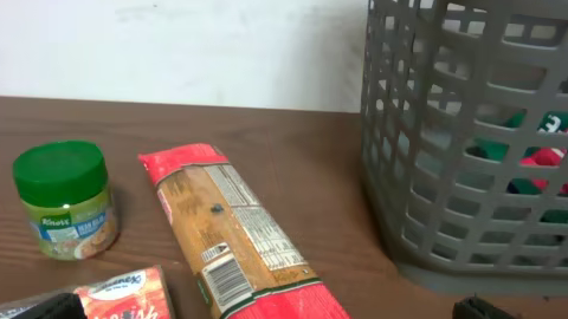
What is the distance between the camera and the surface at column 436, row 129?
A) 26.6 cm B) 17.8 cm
A
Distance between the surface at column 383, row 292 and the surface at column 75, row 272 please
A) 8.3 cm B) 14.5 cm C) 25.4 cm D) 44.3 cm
C
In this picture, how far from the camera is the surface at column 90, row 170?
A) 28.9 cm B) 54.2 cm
A
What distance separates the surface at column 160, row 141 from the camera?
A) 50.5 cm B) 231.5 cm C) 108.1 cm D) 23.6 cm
A
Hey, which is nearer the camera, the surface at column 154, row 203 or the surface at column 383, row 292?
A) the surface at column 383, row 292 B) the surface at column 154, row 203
A
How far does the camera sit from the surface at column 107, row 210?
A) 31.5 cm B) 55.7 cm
A
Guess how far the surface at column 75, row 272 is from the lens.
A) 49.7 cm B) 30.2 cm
B
